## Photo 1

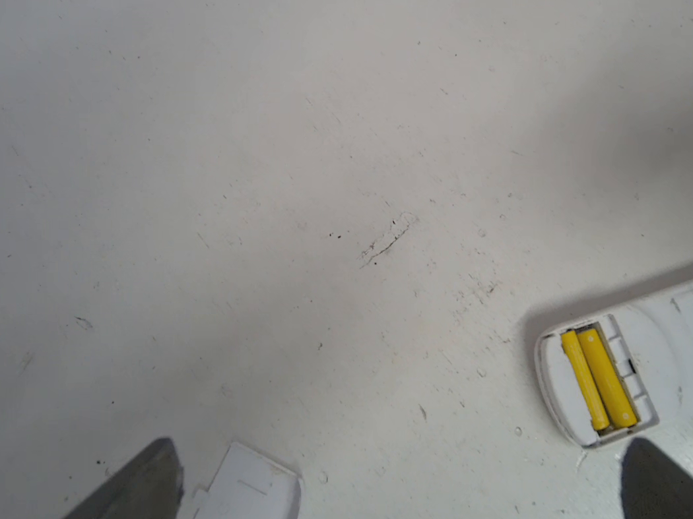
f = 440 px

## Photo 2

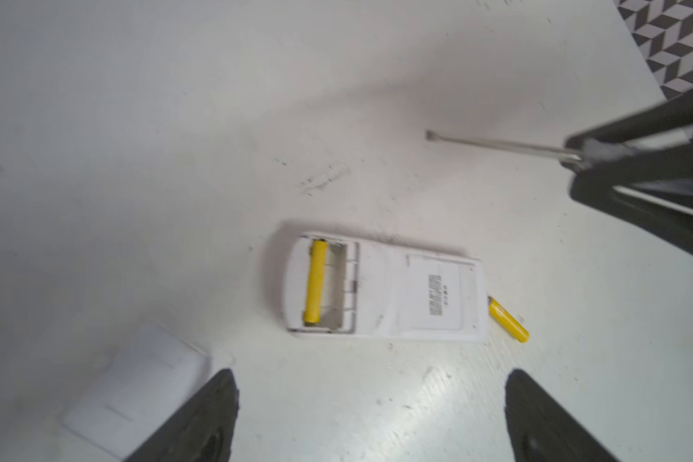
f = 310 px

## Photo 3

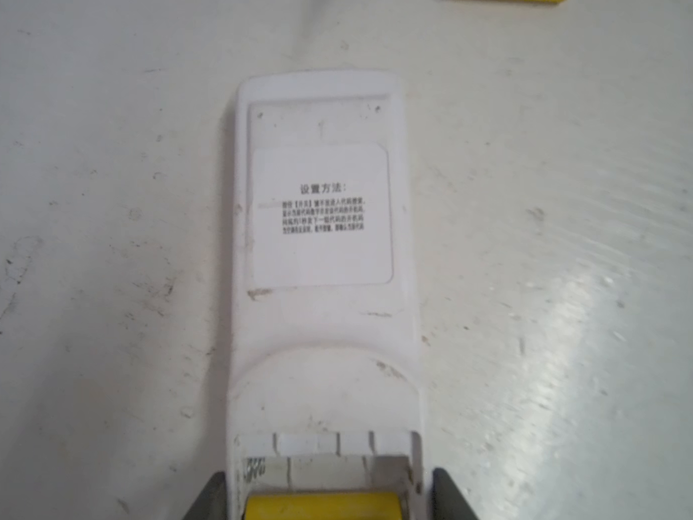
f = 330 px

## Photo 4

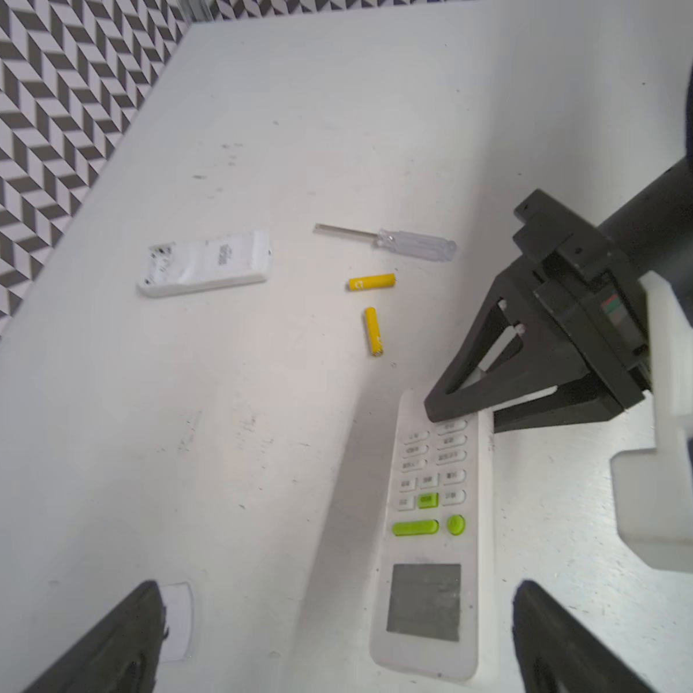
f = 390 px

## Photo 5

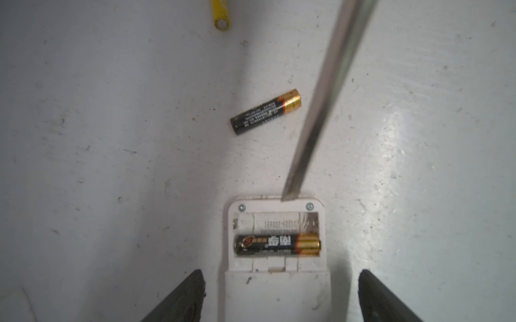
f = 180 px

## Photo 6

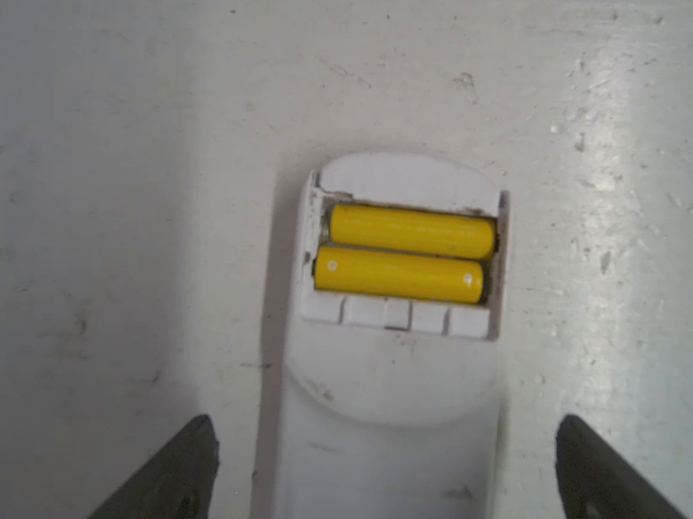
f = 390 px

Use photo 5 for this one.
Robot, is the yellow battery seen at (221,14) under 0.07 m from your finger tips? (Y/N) N
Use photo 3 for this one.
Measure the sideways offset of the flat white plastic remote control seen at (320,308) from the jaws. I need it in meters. right by 0.003 m
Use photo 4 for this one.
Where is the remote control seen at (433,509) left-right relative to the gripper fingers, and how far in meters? right by 0.052 m
